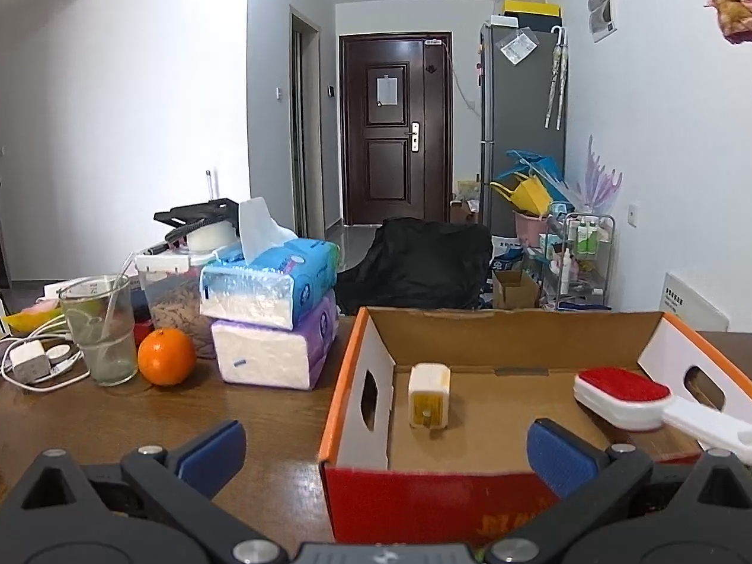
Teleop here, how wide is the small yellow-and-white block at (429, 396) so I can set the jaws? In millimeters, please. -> Approx. 33 mm.
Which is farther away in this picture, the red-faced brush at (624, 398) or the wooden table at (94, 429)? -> The wooden table.
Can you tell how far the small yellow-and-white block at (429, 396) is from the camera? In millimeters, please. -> Approx. 350 mm.
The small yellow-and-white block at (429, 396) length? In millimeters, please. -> Approx. 57 mm.
